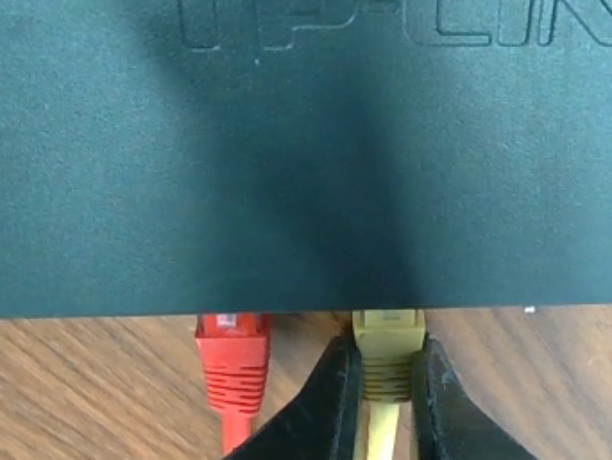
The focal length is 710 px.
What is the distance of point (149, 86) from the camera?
96mm

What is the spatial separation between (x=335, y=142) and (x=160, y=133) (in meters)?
0.024

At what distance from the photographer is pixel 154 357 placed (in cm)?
15.6

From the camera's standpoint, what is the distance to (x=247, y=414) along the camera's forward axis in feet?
0.476

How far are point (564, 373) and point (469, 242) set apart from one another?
0.065 m

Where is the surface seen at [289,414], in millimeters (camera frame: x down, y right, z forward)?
(26, -2, 98)

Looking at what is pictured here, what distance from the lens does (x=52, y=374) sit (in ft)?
0.525

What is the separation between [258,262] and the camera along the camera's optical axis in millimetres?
111

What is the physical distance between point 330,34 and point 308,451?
0.171ft

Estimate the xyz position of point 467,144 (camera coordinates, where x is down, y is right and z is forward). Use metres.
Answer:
(-0.012, 0.023, 0.099)

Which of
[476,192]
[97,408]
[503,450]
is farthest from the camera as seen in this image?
[97,408]

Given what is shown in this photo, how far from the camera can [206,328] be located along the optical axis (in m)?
0.136

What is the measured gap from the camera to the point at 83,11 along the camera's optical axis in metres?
0.092

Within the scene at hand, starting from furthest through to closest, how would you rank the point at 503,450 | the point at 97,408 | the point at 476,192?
the point at 97,408 > the point at 476,192 > the point at 503,450

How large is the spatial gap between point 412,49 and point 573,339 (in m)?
0.086

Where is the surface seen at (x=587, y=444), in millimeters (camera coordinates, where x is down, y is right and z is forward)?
(54, 70, 166)

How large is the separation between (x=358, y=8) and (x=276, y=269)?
0.042 metres

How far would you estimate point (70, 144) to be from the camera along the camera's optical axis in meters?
0.101

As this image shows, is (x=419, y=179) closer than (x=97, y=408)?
Yes

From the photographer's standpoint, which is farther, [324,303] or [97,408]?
[97,408]

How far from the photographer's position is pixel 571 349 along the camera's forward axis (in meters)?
0.151

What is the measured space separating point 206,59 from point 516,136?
0.044 m

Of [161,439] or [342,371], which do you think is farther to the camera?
[161,439]
